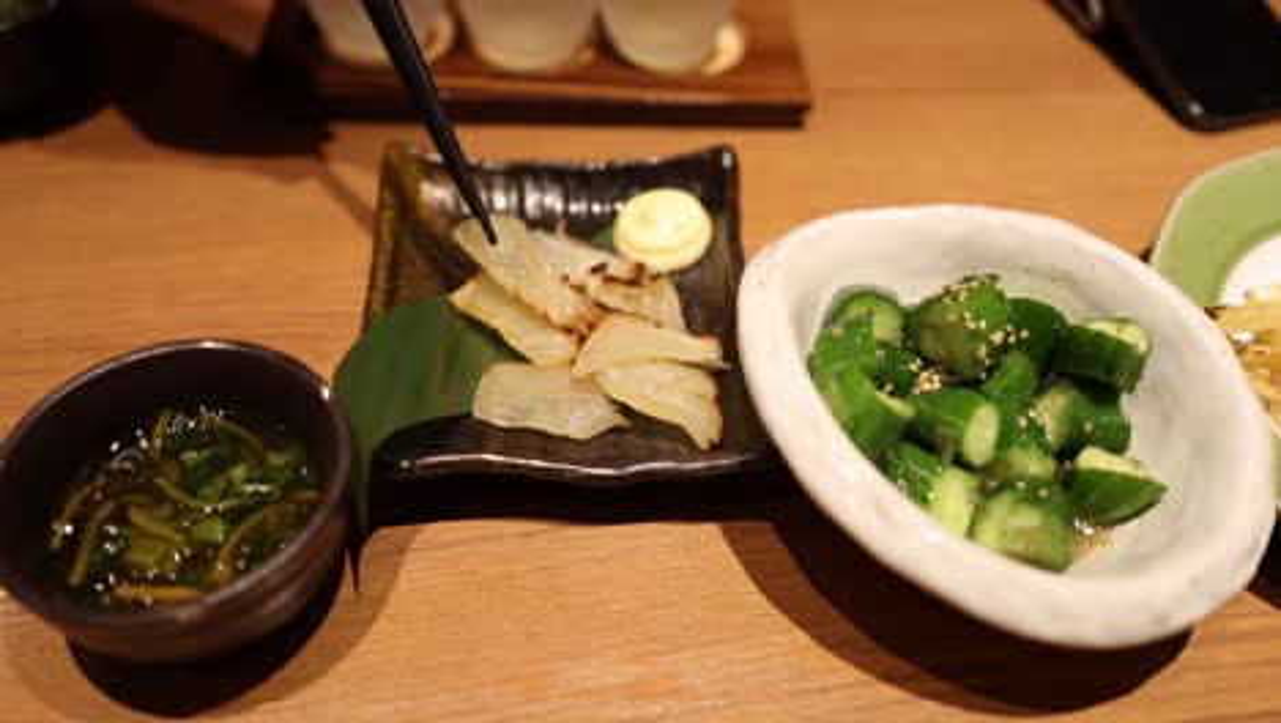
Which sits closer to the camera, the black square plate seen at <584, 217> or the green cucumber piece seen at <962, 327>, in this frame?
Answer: The green cucumber piece
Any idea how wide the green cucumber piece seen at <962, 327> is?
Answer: 3.2 cm
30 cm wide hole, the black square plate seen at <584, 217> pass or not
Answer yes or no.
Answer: Yes
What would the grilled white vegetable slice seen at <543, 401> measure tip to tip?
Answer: 5.7 cm
